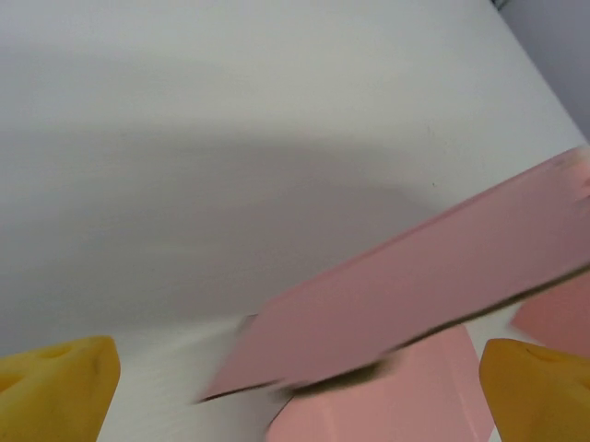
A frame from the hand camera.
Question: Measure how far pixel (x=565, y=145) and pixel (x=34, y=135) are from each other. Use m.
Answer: Roughly 0.626 m

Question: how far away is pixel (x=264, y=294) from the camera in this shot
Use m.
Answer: Roughly 0.235 m

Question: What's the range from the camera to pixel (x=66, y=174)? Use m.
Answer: Roughly 0.215 m

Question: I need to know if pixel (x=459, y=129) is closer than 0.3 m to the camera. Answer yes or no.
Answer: No

